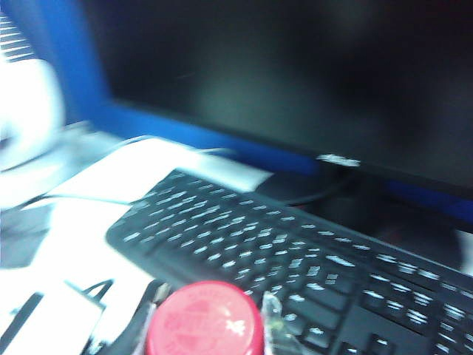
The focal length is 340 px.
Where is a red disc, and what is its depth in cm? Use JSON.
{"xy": [205, 319], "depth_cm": 8.8}
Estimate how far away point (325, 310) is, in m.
0.31
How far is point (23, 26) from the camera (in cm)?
66.9
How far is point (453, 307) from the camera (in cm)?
30.1
